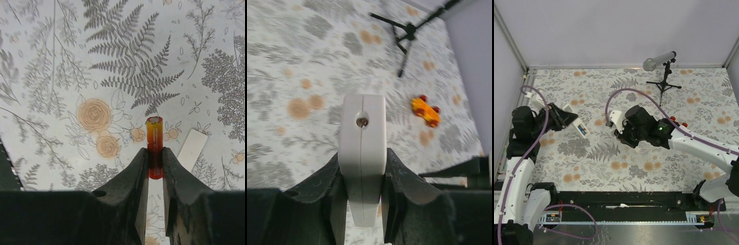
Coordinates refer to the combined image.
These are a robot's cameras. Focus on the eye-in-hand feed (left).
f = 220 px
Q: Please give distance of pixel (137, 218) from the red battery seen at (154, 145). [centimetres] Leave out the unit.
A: 6.5
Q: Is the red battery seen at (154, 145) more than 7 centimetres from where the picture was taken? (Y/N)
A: Y
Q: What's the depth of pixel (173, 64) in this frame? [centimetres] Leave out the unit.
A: 25.8
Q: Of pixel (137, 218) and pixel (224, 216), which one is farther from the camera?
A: pixel (137, 218)
